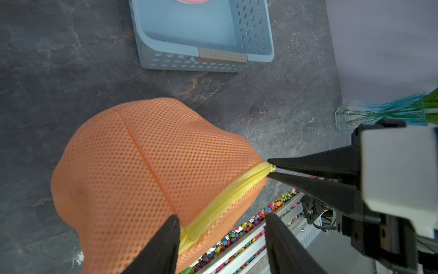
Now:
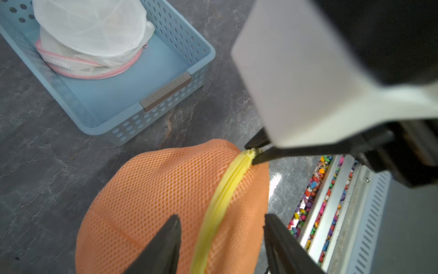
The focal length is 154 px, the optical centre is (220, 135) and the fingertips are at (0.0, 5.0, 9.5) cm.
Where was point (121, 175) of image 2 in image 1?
[157, 104]
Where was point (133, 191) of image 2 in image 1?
[163, 124]
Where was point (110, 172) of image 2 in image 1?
[120, 83]
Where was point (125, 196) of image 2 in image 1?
[155, 123]
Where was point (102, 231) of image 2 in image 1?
[121, 137]
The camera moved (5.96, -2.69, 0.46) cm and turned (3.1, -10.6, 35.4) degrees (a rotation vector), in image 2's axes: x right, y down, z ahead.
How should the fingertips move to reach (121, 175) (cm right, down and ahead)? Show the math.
In image 1: (157, 104)
Lens distortion: small
With the camera's turn undone = (157, 104) rotated by (-3.1, 10.6, -35.4) degrees = (183, 145)
Disparity in x = 183 − 121 = 62 px
Pixels from centre = 183 − 220 = -37 px
Depth = (focal length × move right − pixels from centre × move ahead) / disparity = (154 × 5.96 − (-37) × 0.46) / 62 = (917.84 − (-17.02)) / 62 = 934.86 / 62 = 15.1 cm
Right of the camera ≈ -9.7 cm
Down from the camera ≈ 3.7 cm
From the fingertips = (right, down, depth) − fingertips = (-9.7, 3.7, 15.1) − (0.0, 5.0, 9.5) = (-9.7, -1.3, 5.6) cm
If I closed now, would that point be between the fingertips? no
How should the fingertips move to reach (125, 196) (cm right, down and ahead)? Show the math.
In image 1: (155, 123)
Lens distortion: small
With the camera's turn undone = (155, 123) rotated by (-3.1, 10.6, -35.4) degrees = (192, 161)
Disparity in x = 192 − 125 = 67 px
Pixels from centre = 192 − 220 = -28 px
Depth = (focal length × move right − pixels from centre × move ahead) / disparity = (154 × 5.96 − (-28) × 0.46) / 67 = (917.84 − (-12.88)) / 67 = 930.72 / 67 = 13.9 cm
Right of the camera ≈ -8.7 cm
Down from the camera ≈ 5.2 cm
From the fingertips = (right, down, depth) − fingertips = (-8.7, 5.2, 13.9) − (0.0, 5.0, 9.5) = (-8.7, 0.2, 4.4) cm
If I closed now, would that point be between the fingertips? no
